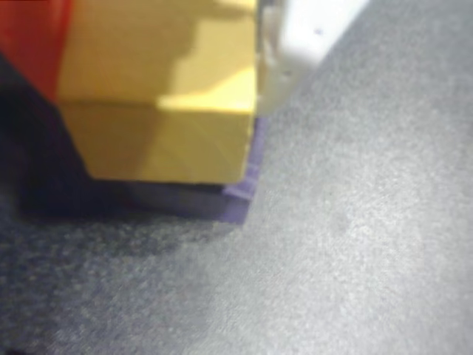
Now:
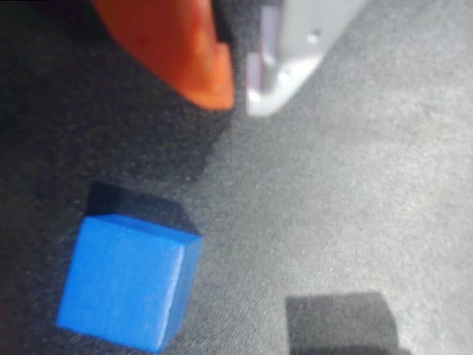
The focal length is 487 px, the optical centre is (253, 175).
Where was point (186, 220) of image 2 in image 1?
out of view
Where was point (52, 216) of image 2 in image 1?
out of view
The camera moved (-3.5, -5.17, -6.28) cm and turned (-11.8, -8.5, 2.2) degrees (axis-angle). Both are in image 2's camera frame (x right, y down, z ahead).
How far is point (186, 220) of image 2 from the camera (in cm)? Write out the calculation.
Match in image 1: out of view, so can't triangulate
Depth by eye ≈ 18.7 cm
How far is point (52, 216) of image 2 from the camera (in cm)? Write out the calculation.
Match in image 1: out of view, so can't triangulate
Depth by eye ≈ 18.5 cm
